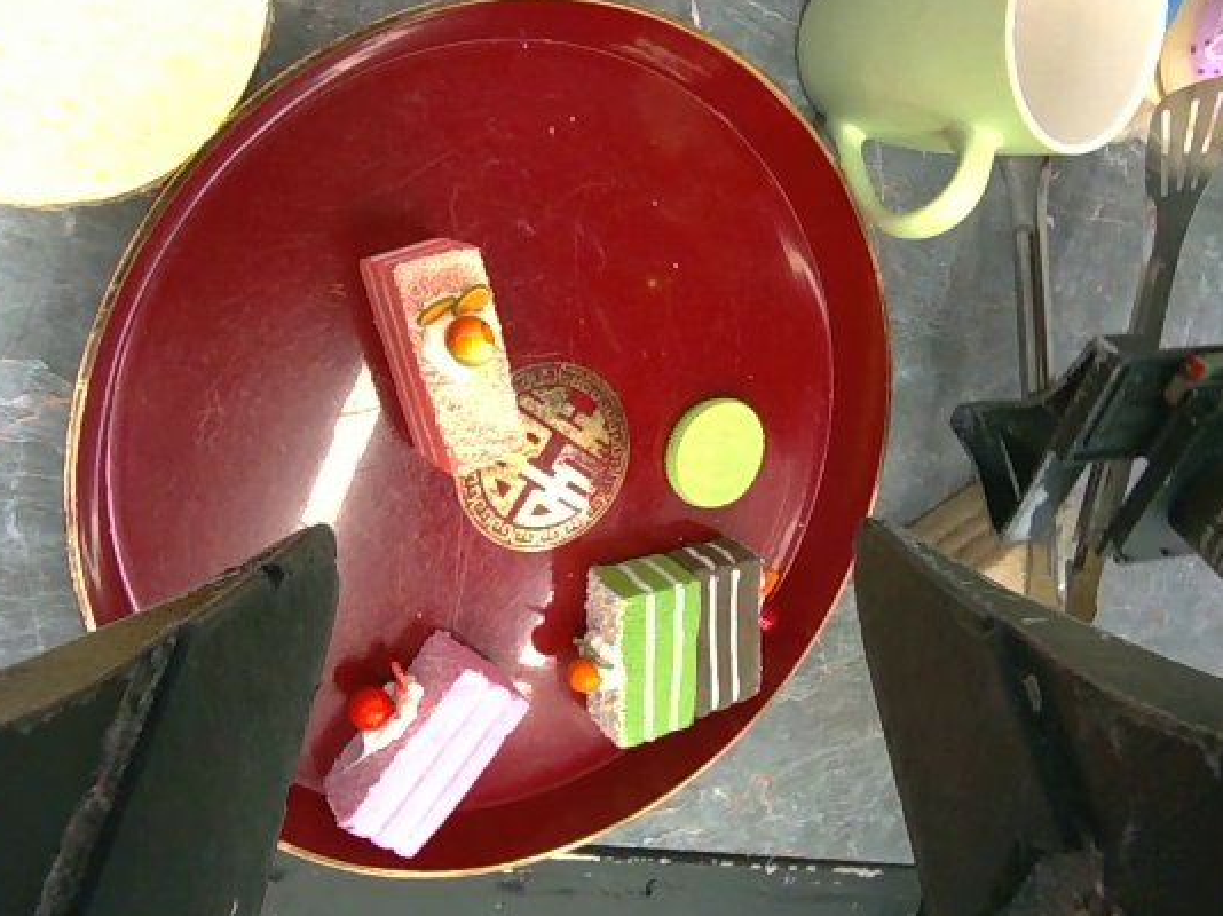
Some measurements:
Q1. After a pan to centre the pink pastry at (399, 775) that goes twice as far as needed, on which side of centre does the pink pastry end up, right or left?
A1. Right

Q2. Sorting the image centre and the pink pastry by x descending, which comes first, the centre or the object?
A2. The centre

